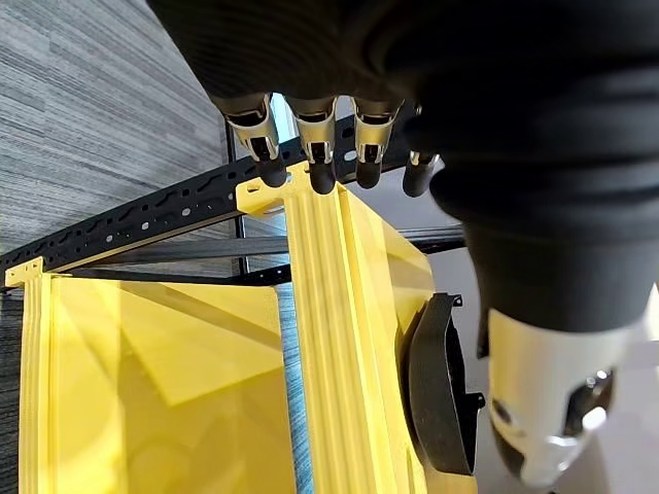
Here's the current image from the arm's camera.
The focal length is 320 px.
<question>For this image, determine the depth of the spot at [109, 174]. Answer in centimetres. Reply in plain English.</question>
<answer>Its depth is about 69.9 centimeters.</answer>
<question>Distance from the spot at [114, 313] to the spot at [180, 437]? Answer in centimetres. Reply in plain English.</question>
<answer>roughly 20.6 centimeters</answer>
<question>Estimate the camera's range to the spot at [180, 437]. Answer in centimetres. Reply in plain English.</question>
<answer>Somewhere near 47.7 centimeters.</answer>
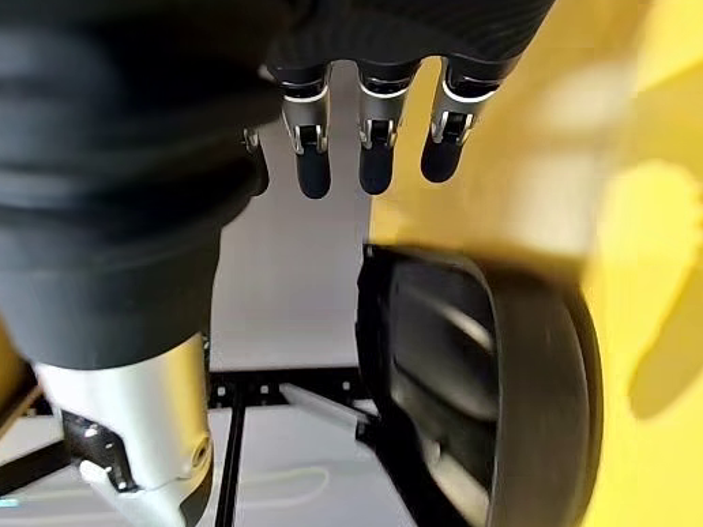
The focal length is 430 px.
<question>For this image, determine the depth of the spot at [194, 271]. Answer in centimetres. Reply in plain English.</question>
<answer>Its depth is about 6.4 centimeters.</answer>
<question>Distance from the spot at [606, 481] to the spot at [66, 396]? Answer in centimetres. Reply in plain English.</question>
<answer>roughly 21.1 centimeters</answer>
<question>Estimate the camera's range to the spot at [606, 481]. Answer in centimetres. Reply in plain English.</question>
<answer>Somewhere near 18.8 centimeters.</answer>
